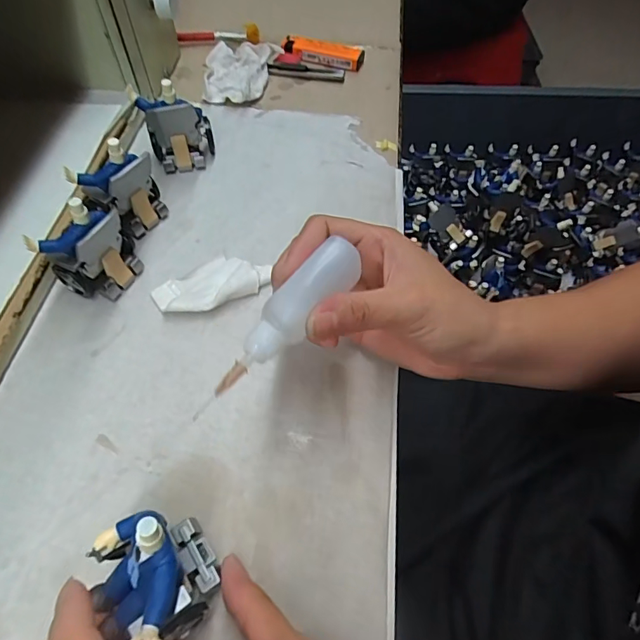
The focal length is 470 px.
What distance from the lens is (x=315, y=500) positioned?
0.230 meters

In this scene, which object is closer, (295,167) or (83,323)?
(83,323)

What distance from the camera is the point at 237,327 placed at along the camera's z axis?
287 mm

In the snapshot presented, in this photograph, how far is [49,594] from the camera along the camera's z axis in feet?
0.676

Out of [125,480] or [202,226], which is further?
[202,226]

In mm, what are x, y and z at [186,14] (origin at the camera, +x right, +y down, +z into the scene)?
(-243, -556, 858)

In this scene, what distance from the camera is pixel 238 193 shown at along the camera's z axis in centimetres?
35.9

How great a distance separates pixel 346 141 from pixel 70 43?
22.8cm

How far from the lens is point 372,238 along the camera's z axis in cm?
23.5

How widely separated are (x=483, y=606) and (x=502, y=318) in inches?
6.95

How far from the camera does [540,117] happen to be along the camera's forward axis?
2.255ft

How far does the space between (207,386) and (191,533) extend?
82mm

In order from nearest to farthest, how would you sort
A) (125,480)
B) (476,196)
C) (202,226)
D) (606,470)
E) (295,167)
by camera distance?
(125,480) → (606,470) → (202,226) → (295,167) → (476,196)

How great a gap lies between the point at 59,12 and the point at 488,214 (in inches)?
18.38

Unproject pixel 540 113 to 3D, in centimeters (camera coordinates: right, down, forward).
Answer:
(31.5, -29.5, 68.4)

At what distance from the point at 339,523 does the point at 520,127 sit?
2.185 feet

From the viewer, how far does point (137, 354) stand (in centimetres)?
27.8

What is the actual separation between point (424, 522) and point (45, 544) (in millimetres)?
248

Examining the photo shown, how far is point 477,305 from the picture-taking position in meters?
0.238

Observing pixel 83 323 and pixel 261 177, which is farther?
pixel 261 177

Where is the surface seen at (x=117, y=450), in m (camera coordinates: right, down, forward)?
(-0.108, 0.069, 0.244)

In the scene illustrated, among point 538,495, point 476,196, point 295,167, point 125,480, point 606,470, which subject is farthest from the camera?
point 476,196

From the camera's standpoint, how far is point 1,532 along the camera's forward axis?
22.0cm
